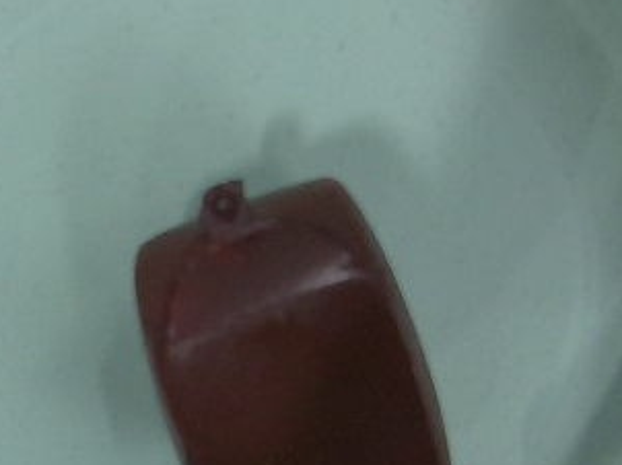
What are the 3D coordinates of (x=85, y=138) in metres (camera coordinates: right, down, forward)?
(-0.036, -0.015, 0.149)

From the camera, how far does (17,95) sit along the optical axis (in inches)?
5.72

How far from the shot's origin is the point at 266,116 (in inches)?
5.90

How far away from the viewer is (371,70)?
14.9 cm

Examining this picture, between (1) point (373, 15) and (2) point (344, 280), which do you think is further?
(1) point (373, 15)

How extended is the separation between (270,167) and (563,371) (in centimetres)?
6.1

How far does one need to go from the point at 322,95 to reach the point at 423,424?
0.176 ft

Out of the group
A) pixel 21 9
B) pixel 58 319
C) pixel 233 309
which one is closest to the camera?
pixel 233 309

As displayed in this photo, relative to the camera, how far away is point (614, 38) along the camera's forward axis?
0.14 metres

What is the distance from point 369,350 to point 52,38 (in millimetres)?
68

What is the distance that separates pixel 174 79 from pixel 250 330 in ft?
0.16

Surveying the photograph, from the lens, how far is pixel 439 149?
0.15 m

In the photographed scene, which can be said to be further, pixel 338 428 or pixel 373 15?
pixel 373 15

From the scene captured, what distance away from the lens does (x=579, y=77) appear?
0.488 feet

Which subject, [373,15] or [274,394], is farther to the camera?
[373,15]

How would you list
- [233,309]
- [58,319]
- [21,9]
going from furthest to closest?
1. [58,319]
2. [21,9]
3. [233,309]

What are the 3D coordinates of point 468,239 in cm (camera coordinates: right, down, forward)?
(2.5, 0.1, 15.9)

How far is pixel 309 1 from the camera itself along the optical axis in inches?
5.67

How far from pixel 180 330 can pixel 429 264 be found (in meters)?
0.06

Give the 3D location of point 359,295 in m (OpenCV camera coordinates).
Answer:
(0.006, 0.008, 0.118)

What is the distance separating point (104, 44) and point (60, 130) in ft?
0.05

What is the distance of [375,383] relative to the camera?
121 mm

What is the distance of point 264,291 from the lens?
11.7cm
